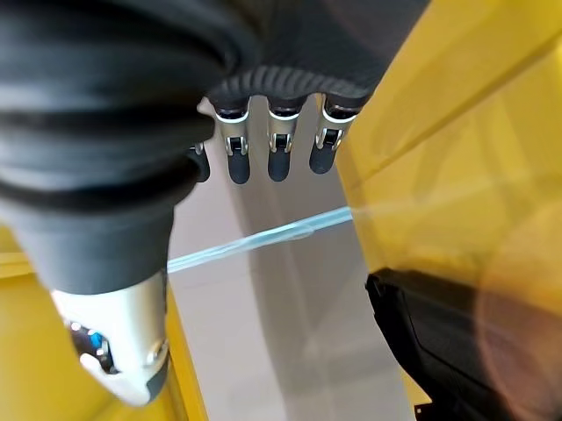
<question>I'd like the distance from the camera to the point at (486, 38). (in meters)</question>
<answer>0.150</answer>
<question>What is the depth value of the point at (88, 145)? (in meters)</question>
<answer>0.046</answer>
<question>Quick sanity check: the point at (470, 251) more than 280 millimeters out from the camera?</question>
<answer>Nope</answer>
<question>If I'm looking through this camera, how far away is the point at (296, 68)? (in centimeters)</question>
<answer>7.5</answer>
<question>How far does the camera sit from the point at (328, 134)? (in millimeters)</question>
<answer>160</answer>
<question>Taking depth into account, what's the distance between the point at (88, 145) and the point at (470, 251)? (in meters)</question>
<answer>0.240</answer>
